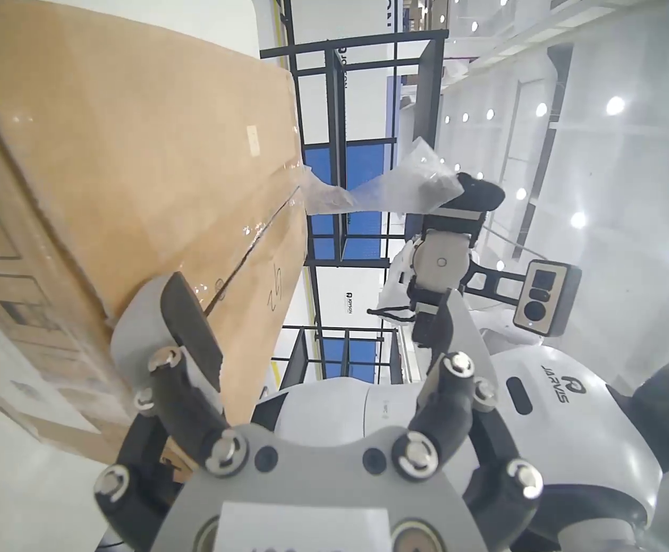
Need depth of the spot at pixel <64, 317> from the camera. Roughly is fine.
~7 cm.
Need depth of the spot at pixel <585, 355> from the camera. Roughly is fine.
~354 cm.
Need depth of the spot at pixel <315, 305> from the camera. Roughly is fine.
~364 cm.
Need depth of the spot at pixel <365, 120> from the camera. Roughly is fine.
~260 cm.
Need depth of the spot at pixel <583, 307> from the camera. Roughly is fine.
~354 cm.
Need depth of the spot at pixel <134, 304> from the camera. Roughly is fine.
~8 cm.
